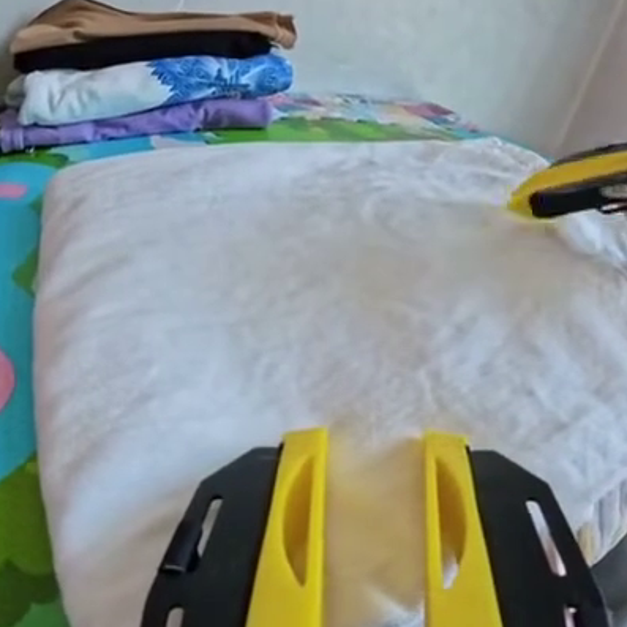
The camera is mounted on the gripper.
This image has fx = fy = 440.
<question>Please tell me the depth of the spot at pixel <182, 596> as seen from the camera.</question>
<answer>The camera is 69 mm from the spot at pixel <182, 596>.</answer>
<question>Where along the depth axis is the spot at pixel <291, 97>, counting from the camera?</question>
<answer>It's roughly 1103 mm from the lens.</answer>
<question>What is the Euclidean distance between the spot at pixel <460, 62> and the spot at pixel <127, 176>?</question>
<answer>It's about 1379 mm.</answer>
